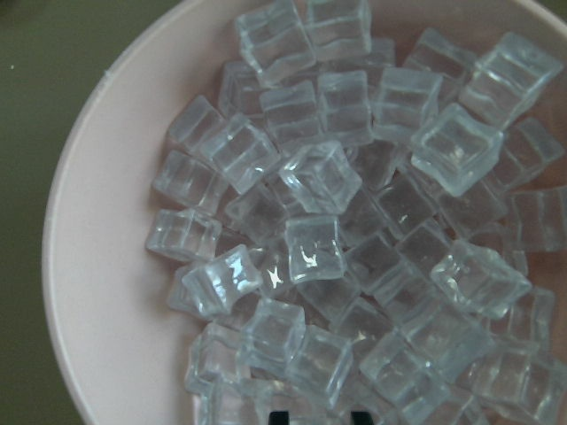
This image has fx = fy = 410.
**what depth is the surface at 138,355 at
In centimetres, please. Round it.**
It's about 16 centimetres away.

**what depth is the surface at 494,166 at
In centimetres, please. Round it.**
It's about 15 centimetres away.

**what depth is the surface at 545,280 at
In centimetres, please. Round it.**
It's about 16 centimetres away.

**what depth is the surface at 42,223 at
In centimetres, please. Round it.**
It's about 24 centimetres away.

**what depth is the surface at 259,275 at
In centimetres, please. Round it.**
It's about 17 centimetres away.

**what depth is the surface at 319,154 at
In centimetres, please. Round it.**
It's about 17 centimetres away.

